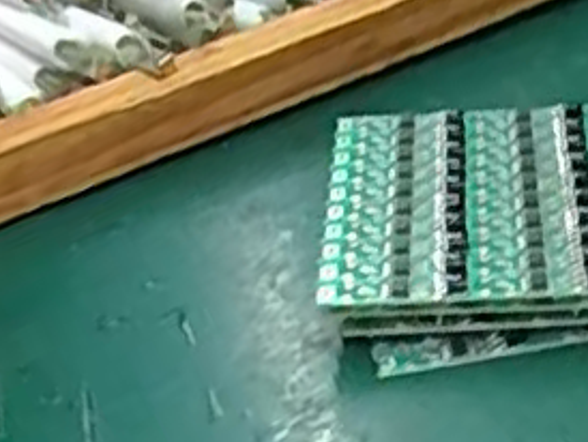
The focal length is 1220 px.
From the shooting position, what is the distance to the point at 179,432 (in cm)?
27.6

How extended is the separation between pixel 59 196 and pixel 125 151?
23 mm

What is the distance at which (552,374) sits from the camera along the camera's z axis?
27.6cm

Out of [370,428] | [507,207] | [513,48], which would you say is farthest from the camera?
[513,48]

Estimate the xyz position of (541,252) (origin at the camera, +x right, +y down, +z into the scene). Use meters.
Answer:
(0.059, 0.007, 0.285)

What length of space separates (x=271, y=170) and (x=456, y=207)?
0.07m

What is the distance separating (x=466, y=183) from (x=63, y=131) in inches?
4.60

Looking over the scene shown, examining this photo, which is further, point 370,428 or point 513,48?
point 513,48

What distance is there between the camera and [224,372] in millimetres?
290

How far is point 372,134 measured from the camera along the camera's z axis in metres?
0.33

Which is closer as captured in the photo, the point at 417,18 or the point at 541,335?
the point at 541,335

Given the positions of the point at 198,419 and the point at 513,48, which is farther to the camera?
the point at 513,48

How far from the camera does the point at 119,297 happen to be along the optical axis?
31.9 centimetres

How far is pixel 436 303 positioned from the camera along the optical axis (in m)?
0.28

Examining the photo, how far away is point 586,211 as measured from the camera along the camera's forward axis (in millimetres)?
294

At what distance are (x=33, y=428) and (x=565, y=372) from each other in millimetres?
124

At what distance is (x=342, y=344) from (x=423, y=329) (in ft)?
0.07

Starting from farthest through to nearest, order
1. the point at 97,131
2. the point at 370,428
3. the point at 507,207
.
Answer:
the point at 97,131 > the point at 507,207 > the point at 370,428

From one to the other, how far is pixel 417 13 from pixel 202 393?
0.16 metres

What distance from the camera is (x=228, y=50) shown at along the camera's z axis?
14.71 inches

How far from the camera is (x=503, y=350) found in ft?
0.93

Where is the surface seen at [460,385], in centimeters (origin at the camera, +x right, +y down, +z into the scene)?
(3.8, 3.8, 27.7)

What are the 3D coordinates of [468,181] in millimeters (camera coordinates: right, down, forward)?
(45, -10, 311)
